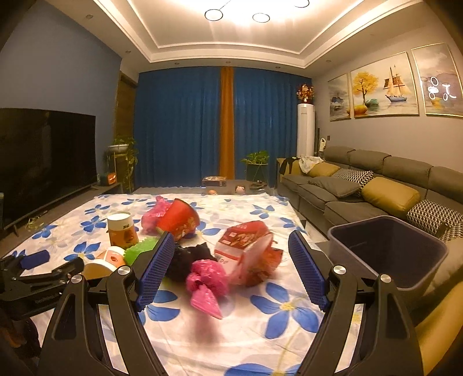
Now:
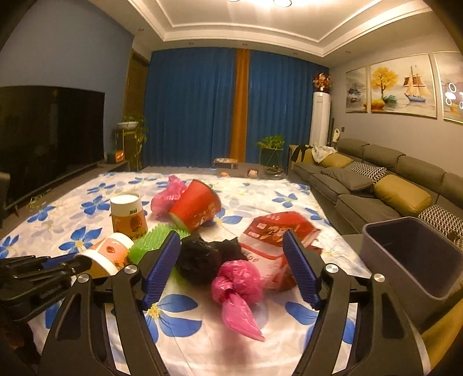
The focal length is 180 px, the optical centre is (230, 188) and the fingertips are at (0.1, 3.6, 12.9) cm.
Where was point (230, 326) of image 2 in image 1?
[197, 309]
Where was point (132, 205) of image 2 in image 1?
[125, 221]
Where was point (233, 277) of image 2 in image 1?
[201, 272]
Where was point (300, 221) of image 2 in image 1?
[260, 227]
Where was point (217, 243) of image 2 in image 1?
[191, 248]
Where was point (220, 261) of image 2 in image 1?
[192, 261]
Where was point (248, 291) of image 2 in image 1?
[214, 283]
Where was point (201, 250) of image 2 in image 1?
[176, 252]
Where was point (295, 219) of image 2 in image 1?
[257, 226]
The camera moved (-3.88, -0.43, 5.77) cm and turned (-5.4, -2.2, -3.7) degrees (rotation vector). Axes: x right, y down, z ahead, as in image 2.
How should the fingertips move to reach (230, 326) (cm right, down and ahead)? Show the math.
In image 1: (197, 309)
Lens distortion: too large to triangulate
Depth by eye ≈ 12.0 cm
Right of the camera ≈ 0.0 cm
Down from the camera ≈ 11.8 cm
From the fingertips = (right, down, depth) - fingertips = (0.0, 11.8, 12.0) - (0.1, 3.6, 12.9) = (-0.1, 8.2, -0.9) cm
If I closed now, would that point be between the fingertips? no
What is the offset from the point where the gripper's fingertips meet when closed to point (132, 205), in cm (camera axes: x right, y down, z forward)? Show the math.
In image 1: (125, 221)
Lens distortion: too large to triangulate
Depth by eye ≈ 24.9 cm
Right of the camera ≈ -15.2 cm
Down from the camera ≈ 2.5 cm
From the fingertips = (right, down, depth) - fingertips = (-15.2, 2.5, 24.9) - (0.1, 3.6, 12.9) = (-15.3, -1.1, 12.0) cm
If I closed now, would that point be between the fingertips? no
